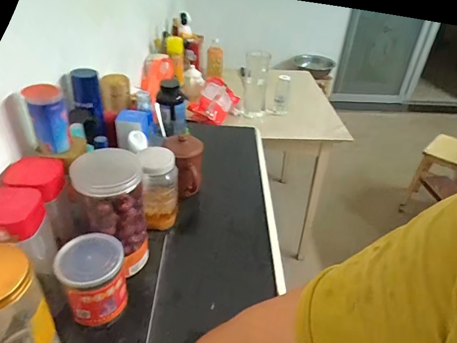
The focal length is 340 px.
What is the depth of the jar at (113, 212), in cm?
55.1
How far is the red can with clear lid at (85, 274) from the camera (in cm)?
48.6
